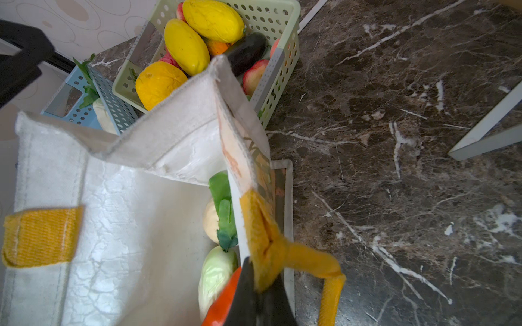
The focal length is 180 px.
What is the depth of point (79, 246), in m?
0.15
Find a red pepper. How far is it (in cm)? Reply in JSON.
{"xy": [220, 308], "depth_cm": 19.0}
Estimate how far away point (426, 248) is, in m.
0.20
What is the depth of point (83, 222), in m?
0.15
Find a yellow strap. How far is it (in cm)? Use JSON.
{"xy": [274, 254], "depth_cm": 7.4}
